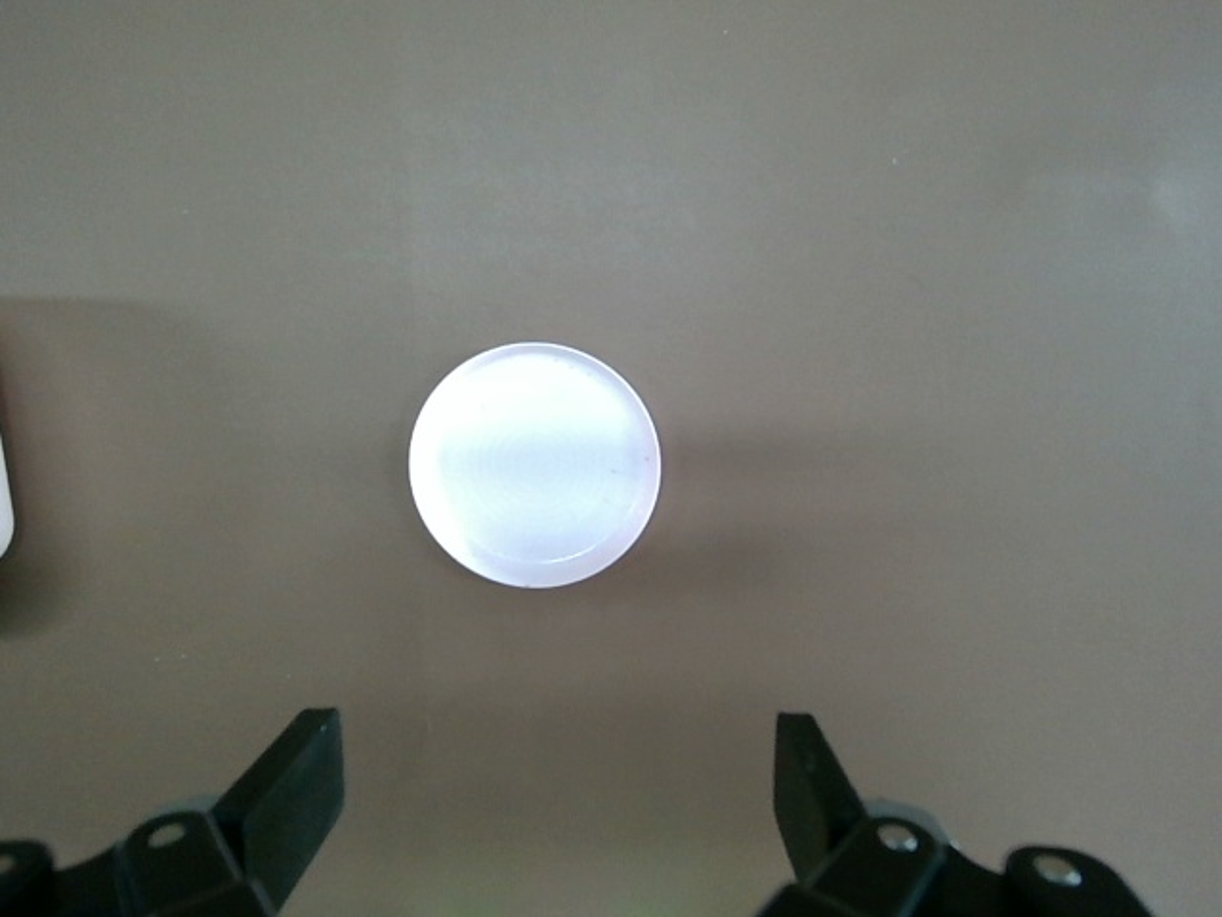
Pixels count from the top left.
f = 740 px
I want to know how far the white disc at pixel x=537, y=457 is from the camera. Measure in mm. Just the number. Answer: 559
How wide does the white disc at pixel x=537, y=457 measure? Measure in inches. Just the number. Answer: 7
